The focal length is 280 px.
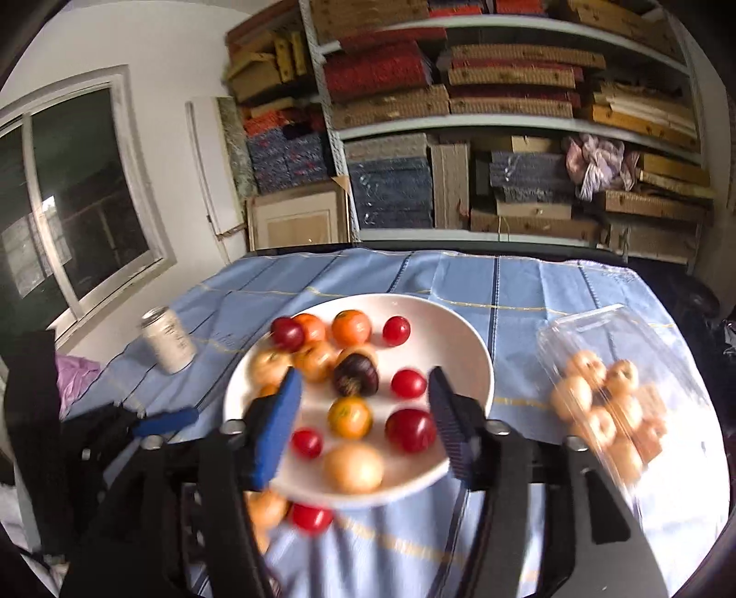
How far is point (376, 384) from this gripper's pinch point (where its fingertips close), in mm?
122

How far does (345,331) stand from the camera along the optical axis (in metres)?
0.306

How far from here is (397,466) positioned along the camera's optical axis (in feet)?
0.628

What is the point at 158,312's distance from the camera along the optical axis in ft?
1.079

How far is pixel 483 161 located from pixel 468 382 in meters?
1.210

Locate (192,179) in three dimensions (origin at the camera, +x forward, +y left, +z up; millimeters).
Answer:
(1193, 904, 650)

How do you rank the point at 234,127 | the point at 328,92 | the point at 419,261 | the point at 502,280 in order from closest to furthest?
the point at 502,280 < the point at 419,261 < the point at 328,92 < the point at 234,127

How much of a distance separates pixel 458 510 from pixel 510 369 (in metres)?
0.157

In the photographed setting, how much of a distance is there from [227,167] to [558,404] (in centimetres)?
173.6

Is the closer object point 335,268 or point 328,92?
point 335,268

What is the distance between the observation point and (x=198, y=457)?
0.063 m

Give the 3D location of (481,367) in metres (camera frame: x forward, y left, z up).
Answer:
(0.234, -0.106, -0.058)

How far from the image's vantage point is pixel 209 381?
325 mm

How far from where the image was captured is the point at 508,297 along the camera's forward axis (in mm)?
363

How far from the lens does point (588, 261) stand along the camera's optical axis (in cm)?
39.8

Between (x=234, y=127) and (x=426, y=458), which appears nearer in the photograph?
(x=426, y=458)

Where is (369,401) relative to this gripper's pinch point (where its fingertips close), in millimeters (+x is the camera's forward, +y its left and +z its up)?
(127, -5, -57)

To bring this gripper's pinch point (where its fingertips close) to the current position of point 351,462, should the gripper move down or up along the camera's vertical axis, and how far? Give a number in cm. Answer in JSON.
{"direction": "down", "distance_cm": 7.1}

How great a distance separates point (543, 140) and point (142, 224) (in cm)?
194.3

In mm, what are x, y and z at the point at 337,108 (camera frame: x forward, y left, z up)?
(1073, 116, 888)

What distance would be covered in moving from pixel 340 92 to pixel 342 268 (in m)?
0.940

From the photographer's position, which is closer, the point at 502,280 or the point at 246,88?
the point at 502,280

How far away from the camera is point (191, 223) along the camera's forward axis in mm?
1253

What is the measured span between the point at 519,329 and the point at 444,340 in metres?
0.103

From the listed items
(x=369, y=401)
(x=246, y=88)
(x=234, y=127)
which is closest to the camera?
(x=369, y=401)

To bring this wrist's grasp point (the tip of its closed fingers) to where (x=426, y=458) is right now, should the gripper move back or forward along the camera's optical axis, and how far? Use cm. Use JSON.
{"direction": "forward", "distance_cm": 5.6}

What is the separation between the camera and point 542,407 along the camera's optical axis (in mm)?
210
